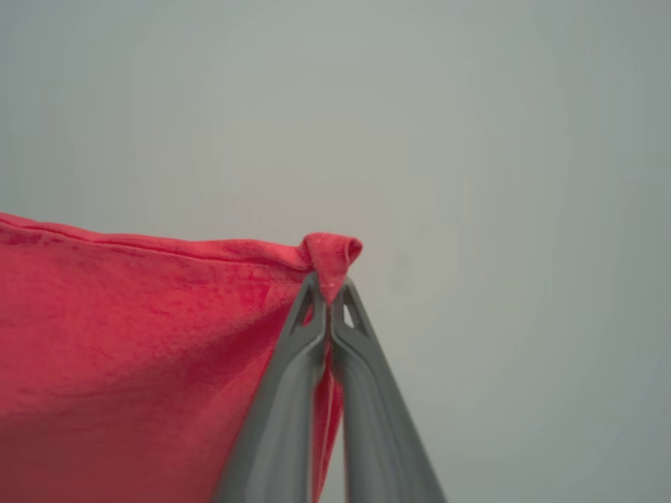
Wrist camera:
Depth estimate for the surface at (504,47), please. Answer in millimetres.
412 mm

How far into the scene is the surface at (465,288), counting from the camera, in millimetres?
468 mm

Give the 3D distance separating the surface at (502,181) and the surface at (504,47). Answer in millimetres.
159 mm

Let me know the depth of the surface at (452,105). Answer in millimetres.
427 mm

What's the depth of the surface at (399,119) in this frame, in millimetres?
438 mm

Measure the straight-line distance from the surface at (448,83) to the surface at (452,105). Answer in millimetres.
28 mm

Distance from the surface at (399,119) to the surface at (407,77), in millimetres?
51 mm

